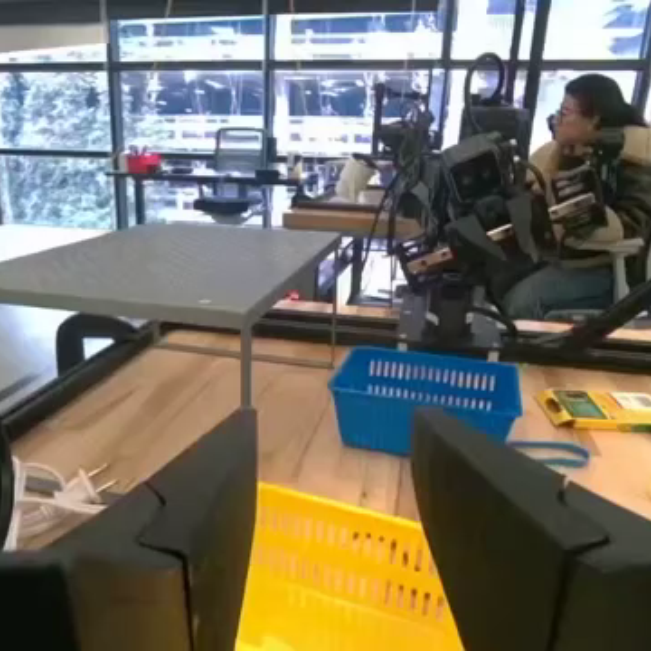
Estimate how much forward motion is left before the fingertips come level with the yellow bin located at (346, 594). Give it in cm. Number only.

16.3

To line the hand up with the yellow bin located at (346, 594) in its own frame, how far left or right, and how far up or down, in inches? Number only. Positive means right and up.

(0.9, -7.7)

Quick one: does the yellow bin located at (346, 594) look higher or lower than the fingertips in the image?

lower

